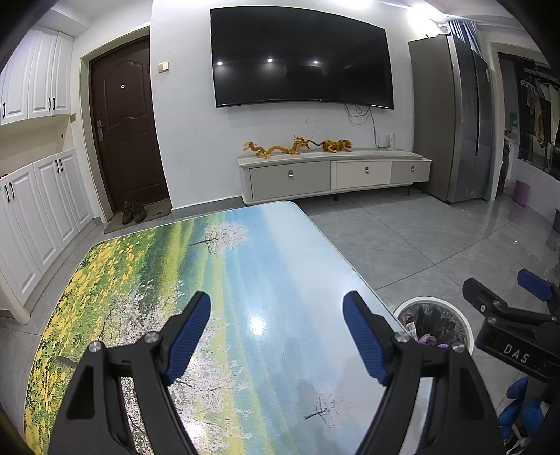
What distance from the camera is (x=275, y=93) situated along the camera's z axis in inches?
51.79

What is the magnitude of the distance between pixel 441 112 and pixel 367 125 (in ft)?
2.658

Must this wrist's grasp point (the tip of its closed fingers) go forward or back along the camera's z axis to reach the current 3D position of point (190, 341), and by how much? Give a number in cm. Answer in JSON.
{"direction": "back", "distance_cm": 4.9}

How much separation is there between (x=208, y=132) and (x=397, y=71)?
1.888 metres

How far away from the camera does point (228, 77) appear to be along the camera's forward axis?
116.7 cm

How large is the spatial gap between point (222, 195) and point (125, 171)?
1280 mm

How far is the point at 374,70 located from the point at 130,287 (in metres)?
2.149

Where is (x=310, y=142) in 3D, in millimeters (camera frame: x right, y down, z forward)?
(260, -734, 1559)

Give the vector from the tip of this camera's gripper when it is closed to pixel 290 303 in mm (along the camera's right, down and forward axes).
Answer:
(17, 52, 137)

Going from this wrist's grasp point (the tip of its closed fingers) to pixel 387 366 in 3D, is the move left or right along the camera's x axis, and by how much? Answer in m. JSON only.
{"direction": "right", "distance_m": 0.040}

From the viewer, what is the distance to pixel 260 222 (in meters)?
0.463

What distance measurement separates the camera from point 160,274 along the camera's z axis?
1.084 ft

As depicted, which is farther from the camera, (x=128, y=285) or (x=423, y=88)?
(x=423, y=88)

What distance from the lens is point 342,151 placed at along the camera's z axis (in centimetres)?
158.9

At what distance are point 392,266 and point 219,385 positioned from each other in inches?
40.53

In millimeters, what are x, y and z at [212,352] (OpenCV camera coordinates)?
(-72, 130, 207)

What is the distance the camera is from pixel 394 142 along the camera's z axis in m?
1.789

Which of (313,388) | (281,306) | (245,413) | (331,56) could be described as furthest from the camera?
(331,56)

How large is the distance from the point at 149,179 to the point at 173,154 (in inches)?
31.56

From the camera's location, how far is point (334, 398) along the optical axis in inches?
6.06

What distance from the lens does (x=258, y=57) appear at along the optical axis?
1.136m

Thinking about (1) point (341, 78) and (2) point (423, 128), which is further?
(2) point (423, 128)

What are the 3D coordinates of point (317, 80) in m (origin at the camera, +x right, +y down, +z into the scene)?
(0.307, -1.194, 1.318)

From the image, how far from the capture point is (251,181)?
137.6 centimetres

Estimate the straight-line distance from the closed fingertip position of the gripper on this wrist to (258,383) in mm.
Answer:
120

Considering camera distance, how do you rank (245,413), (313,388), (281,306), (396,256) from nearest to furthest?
(245,413) → (313,388) → (281,306) → (396,256)

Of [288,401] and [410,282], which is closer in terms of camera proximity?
[288,401]
